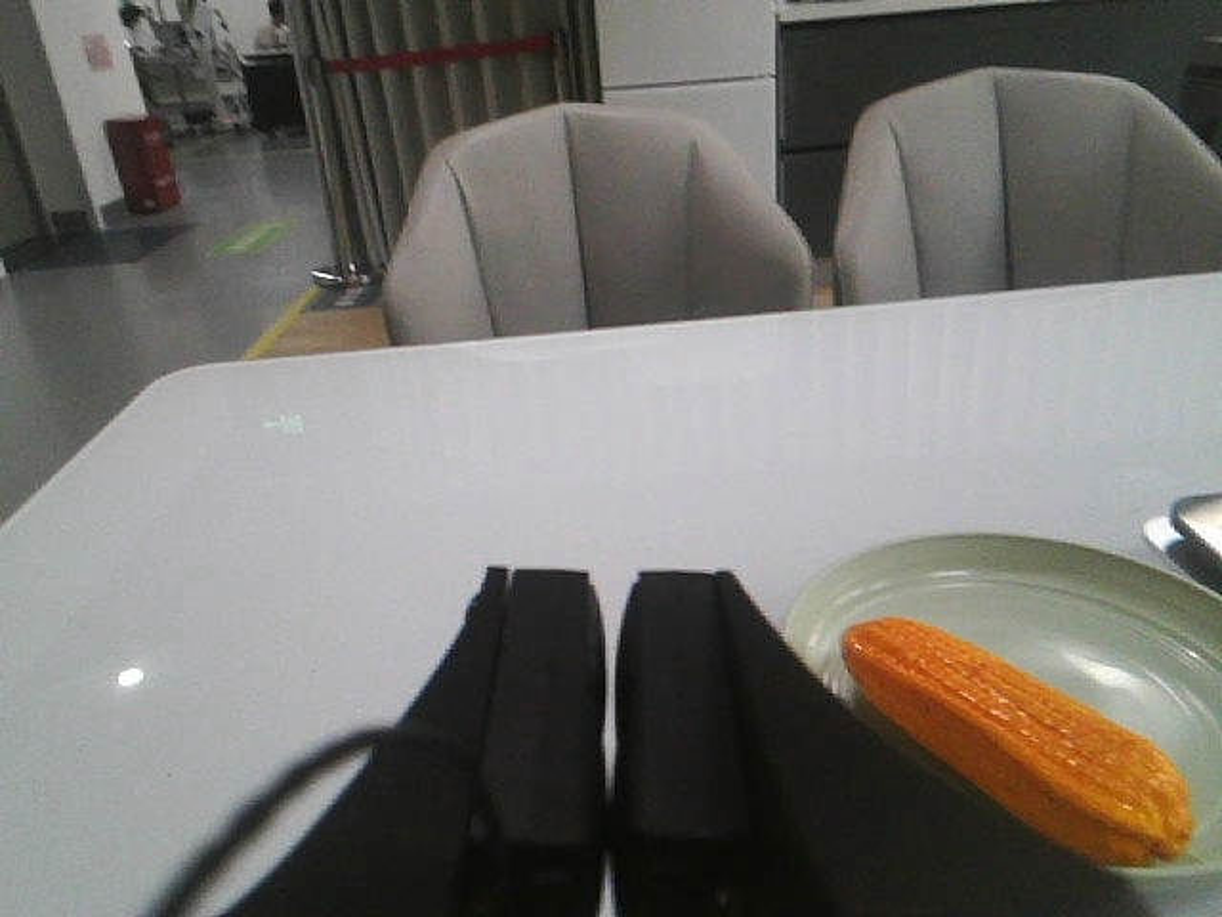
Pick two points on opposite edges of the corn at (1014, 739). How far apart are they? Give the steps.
True size ≈ 4.4 cm
Opposite edges: (985, 791), (1046, 684)
Apparent size = √((1046 - 985)² + (791 - 684)²) = 123 px
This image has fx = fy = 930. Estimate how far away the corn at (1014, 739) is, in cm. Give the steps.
Distance = focal length · true size / apparent size = 930 · 4.4 / 123 = 33.3 cm
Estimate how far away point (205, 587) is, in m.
0.528
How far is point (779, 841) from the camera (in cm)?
7.0
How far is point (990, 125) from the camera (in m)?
1.153
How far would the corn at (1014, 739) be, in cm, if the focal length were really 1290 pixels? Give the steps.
Distance = focal length · true size / apparent size = 1290 · 4.4 / 123 = 46.1 cm
